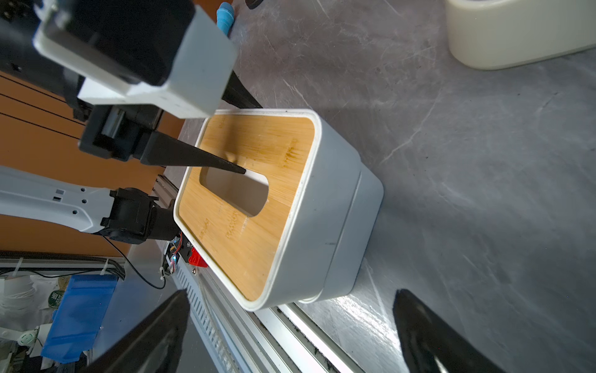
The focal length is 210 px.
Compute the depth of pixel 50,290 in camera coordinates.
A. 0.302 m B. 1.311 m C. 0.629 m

C

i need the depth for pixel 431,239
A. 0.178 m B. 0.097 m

A

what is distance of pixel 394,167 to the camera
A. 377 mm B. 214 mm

B

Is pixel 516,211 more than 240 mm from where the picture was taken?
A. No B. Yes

A

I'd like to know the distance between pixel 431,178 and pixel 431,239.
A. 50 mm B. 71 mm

A

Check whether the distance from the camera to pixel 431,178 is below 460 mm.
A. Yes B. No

A

